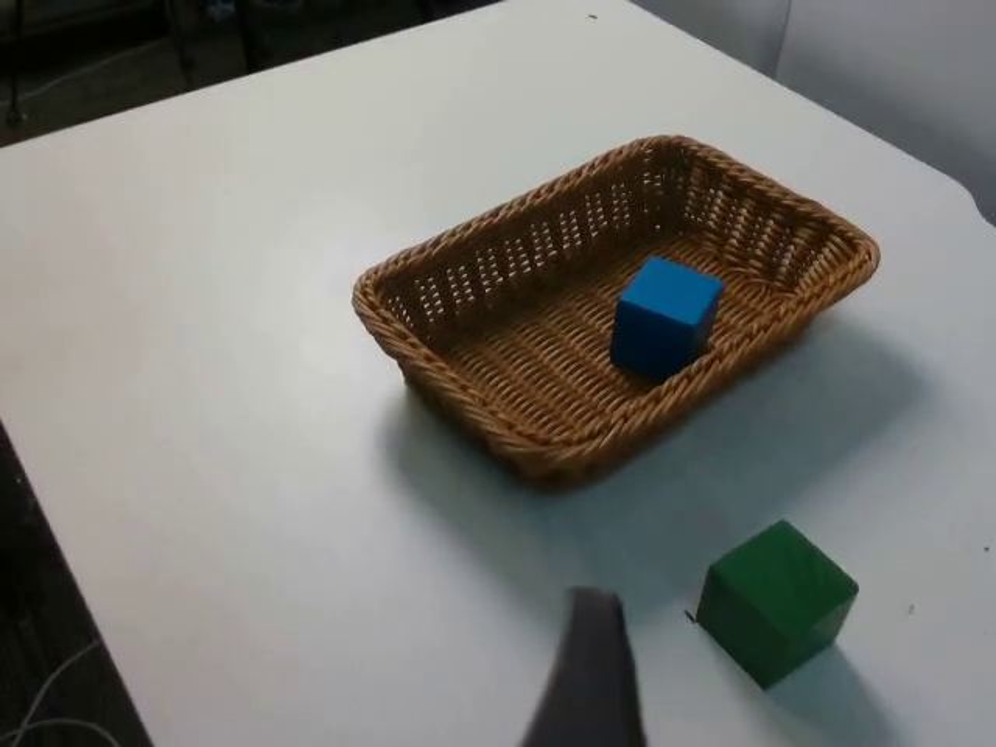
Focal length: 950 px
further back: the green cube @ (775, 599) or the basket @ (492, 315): the basket
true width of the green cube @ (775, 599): 6.7 cm
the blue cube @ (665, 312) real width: 5.9 cm
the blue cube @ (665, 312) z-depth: 55.4 cm
